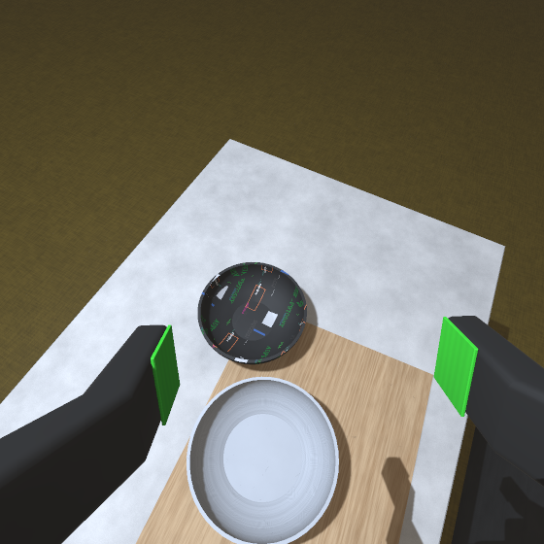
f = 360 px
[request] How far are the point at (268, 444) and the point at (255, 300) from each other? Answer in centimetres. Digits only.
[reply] 18.6
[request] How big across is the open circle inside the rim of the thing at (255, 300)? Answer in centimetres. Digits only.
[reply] 13.3
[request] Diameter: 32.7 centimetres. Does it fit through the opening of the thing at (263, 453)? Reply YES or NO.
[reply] NO
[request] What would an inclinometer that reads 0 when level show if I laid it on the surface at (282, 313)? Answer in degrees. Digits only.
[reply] 27
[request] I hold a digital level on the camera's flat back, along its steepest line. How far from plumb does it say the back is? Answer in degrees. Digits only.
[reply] 60
